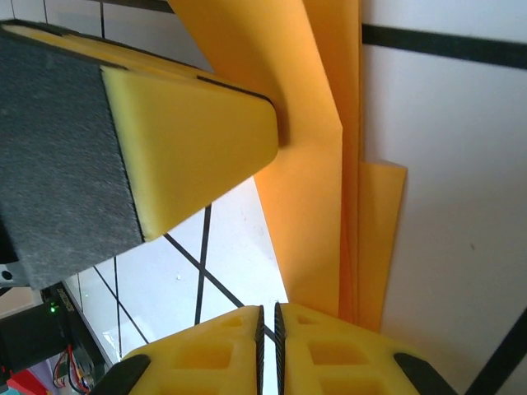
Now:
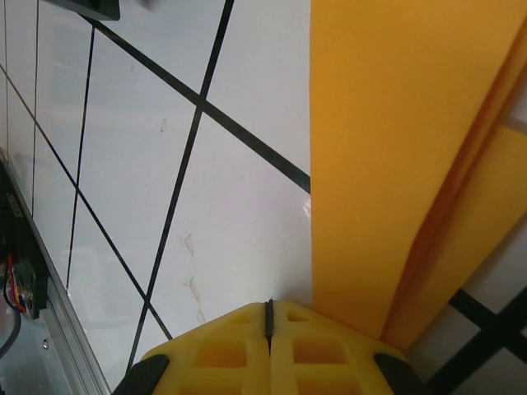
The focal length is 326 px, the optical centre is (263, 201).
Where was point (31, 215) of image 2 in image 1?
[81, 309]
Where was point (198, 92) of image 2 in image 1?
[198, 261]
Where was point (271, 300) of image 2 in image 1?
on the gripper
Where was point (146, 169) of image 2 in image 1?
[170, 302]
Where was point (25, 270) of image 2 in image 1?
[82, 355]
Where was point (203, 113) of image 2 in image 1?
[205, 277]
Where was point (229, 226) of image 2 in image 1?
hidden
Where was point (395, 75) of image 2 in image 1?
[320, 302]
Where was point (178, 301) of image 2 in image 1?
out of view
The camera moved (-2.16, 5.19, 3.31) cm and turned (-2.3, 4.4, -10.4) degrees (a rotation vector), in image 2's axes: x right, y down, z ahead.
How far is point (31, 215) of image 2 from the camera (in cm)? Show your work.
Same point in image 1: (81, 309)
Lens distortion: small
Corrected for the turn = (81, 309) rotated by (2.3, -4.4, 10.4) degrees = (33, 262)
Parallax in y = 262 - 215 = 47 px
Pixels from centre = 262 - 201 = 61 px
Depth = (focal length * move down - pixels from centre * move ahead) / parallax = (326 * 5.19 - 61 * 3.31) / 47 = (1691.94 - 201.91) / 47 = 1490.03 / 47 = 31.7 cm
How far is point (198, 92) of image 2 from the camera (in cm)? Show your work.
Same point in image 1: (198, 261)
Lens distortion: small
Corrected for the turn = (198, 261) rotated by (2.3, -4.4, 10.4) degrees = (163, 234)
Parallax in y = 234 - 92 = 142 px
Pixels from centre = 234 - 201 = 33 px
Depth = (focal length * move down - pixels from centre * move ahead) / parallax = (326 * 5.19 - 33 * 3.31) / 142 = (1691.94 - 109.23) / 142 = 1582.71 / 142 = 11.1 cm
